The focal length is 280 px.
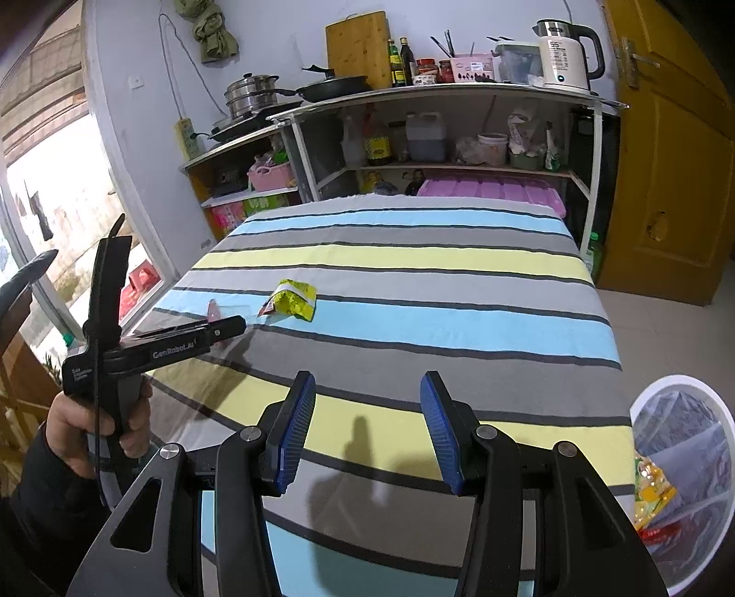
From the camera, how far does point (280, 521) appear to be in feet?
0.44

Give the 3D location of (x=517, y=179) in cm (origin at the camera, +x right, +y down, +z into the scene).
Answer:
(61.7, -52.7, 94.5)

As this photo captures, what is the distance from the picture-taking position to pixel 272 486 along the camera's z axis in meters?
0.06

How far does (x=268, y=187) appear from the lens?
103.4 centimetres

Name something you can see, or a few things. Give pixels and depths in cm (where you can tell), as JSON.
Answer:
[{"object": "packet", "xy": [292, 301], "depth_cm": 26.2}, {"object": "cup", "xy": [215, 313]}, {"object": "yellow door", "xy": [666, 161]}, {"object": "white bin", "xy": [679, 481]}]

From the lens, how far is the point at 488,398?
0.567ft

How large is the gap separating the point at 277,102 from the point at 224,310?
1193mm

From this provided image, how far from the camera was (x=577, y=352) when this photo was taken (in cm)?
17.6

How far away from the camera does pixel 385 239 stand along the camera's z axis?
355 millimetres

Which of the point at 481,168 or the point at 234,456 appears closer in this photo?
the point at 234,456

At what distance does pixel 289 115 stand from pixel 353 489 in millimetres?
1061

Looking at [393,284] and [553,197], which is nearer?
[393,284]

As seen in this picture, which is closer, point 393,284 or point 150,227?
point 393,284

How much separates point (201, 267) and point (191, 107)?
4.235 feet

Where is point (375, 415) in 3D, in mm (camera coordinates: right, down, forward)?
(7, 72, 184)

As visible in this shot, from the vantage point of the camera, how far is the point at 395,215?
1.318ft

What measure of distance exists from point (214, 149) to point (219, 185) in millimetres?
280

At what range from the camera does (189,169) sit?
1.10 meters
